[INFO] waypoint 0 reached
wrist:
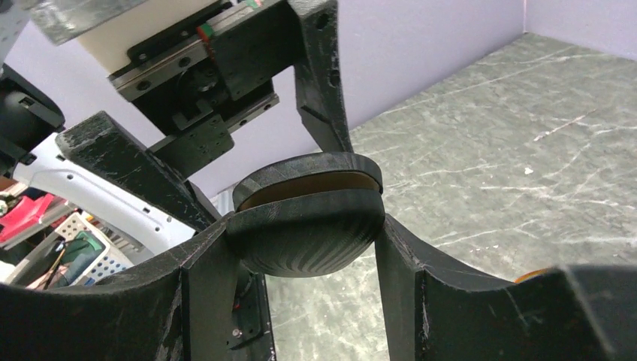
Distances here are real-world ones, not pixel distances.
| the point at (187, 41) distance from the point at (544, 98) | 61 cm. |
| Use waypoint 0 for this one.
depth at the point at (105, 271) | 65 cm. |
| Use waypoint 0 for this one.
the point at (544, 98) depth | 55 cm. |
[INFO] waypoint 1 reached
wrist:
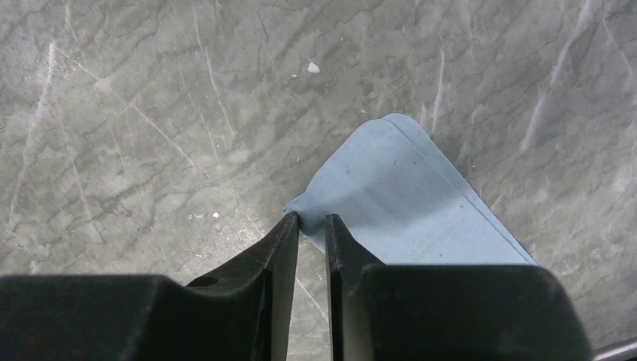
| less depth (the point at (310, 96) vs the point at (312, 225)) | The point at (310, 96). |
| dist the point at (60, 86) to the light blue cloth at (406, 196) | 15 cm. |
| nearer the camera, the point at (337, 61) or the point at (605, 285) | The point at (337, 61). |
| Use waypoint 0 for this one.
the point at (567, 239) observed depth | 38 cm. |
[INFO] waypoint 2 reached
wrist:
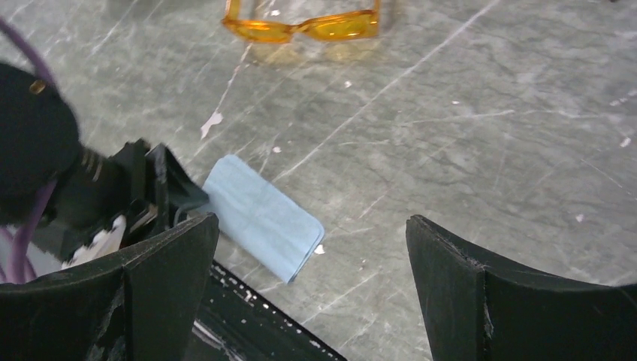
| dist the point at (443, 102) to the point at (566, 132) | 10 cm. |
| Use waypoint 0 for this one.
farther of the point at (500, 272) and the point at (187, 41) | The point at (500, 272). |
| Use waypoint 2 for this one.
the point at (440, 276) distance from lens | 10 cm. |
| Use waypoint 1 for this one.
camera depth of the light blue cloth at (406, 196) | 15 cm. |
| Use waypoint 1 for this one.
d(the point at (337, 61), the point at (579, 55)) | 10 cm. |
